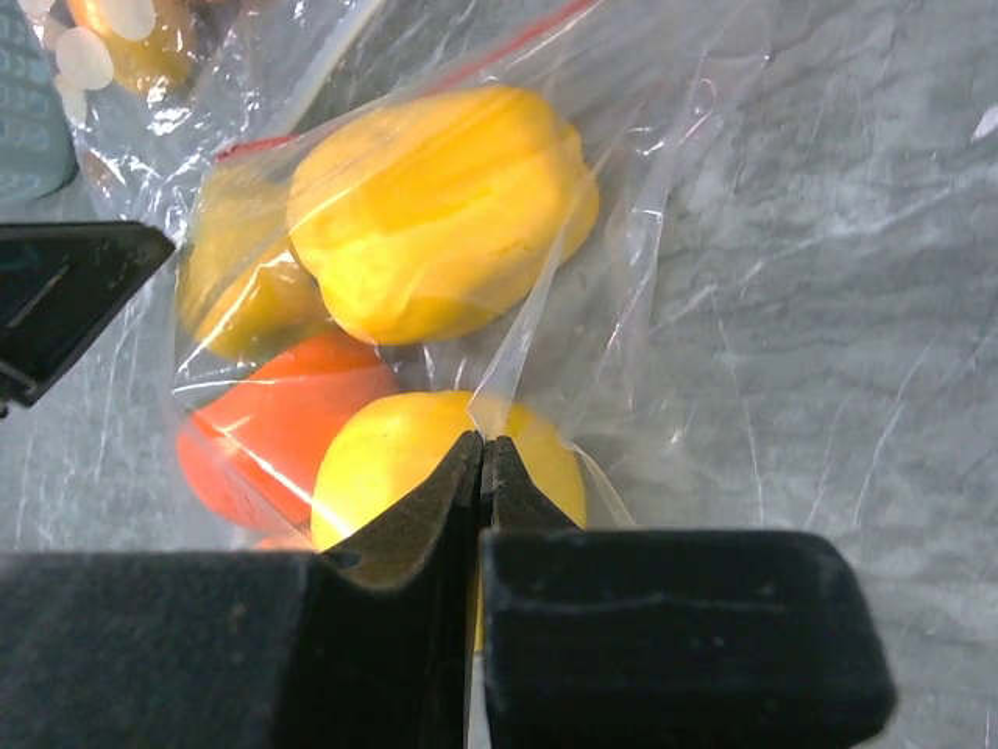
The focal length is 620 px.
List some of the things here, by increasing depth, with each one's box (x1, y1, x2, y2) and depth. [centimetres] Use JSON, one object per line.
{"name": "yellow bell pepper", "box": [288, 86, 599, 345], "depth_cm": 17.7}
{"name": "yellow bell pepper", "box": [312, 392, 586, 549], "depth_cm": 18.1}
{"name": "clear plastic bag", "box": [172, 0, 770, 548], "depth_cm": 18.1}
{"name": "yellow bell pepper", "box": [67, 0, 200, 97], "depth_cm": 31.5}
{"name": "clear plastic bag", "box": [22, 0, 385, 240], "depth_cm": 32.7}

